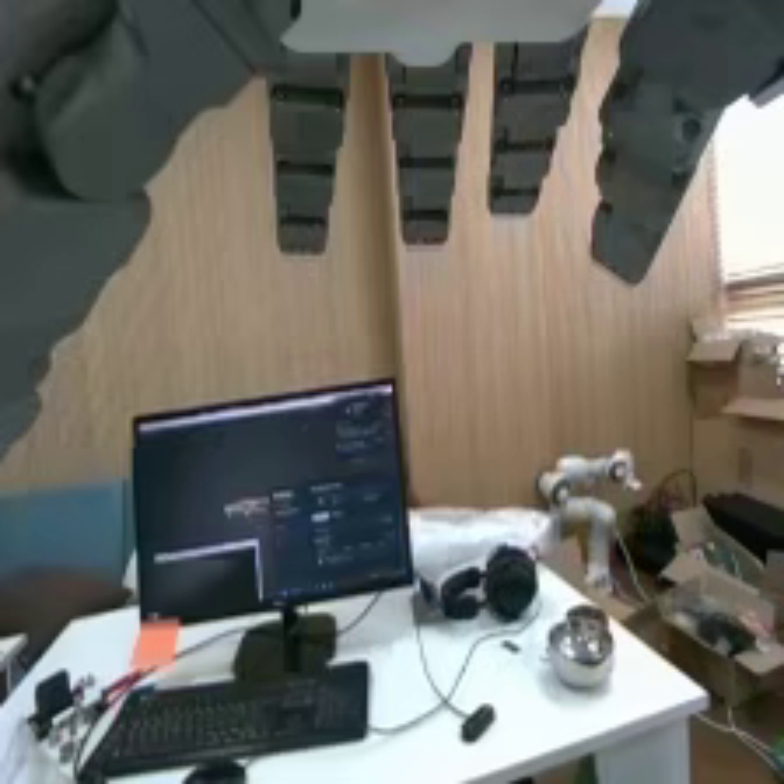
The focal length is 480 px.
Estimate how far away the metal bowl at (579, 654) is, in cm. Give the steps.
True span: about 9.8 cm
Endpoints: (551, 654), (610, 654)
Span in pixels = 610 - 551 = 59 px
Distance = focal length * true span / span in pixels = 480 * 9.8 / 59 = 79.7 cm
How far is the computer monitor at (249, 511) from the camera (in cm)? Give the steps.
True span: about 53.0 cm
Endpoints: (137, 521), (402, 499)
Span in pixels = sqrt((402 - 137)^2 + (521 - 499)^2) = 266 px
Distance = focal length * true span / span in pixels = 480 * 53.0 / 266 = 95.6 cm
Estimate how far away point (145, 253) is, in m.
2.491
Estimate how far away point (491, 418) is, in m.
2.756
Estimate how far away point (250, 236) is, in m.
2.605
